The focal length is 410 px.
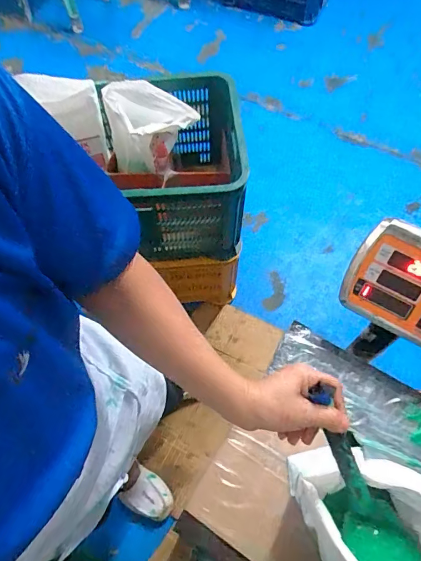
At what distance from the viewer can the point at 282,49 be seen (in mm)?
1943

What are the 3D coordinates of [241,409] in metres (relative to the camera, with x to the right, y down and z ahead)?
(0.031, 0.130, 0.410)

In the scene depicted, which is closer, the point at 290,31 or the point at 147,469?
the point at 147,469

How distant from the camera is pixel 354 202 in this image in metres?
1.572

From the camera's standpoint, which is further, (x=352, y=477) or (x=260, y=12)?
(x=260, y=12)

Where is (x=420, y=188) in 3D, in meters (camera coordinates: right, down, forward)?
(0.818, -0.360, 1.581)

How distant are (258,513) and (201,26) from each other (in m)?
2.053

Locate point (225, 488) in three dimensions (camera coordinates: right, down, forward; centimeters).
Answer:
(2.5, 33.5, 65.4)

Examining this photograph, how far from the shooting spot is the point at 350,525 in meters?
0.473

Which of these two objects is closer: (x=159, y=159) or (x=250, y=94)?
(x=159, y=159)

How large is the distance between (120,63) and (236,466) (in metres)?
1.768

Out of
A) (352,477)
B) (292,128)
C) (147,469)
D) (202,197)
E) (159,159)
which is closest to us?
(352,477)

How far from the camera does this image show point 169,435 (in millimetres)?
1168

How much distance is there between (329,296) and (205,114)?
70.0cm

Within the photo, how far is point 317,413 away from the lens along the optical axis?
0.405m

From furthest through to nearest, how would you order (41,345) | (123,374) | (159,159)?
(159,159)
(123,374)
(41,345)

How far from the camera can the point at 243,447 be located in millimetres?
682

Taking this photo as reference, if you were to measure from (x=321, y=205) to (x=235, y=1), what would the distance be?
114.1 centimetres

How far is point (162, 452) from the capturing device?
1.149 meters

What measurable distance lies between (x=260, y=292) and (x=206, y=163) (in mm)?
466

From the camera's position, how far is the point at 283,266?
1408 millimetres

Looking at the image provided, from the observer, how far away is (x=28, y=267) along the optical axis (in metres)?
0.233

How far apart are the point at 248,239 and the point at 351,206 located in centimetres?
43.8
